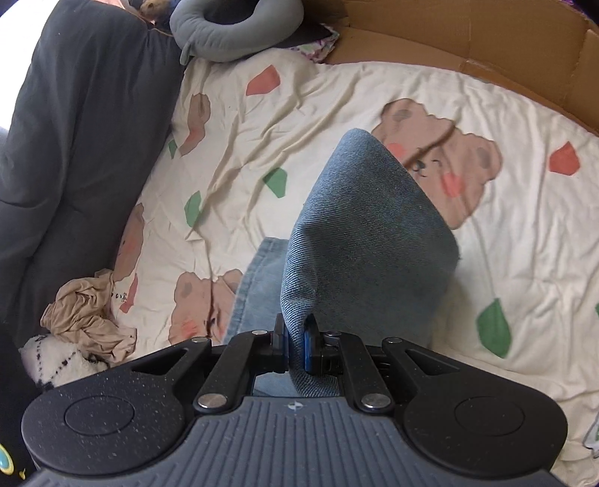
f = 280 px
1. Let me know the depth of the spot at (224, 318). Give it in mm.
443 millimetres.
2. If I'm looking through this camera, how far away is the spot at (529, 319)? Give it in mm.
Roughly 264 millimetres.
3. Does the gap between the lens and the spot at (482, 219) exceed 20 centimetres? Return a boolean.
true
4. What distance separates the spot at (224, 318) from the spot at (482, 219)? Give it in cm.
42.3 centimetres or so.
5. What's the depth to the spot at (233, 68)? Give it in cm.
It's 48.1 centimetres away.
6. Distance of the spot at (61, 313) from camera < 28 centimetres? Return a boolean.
false
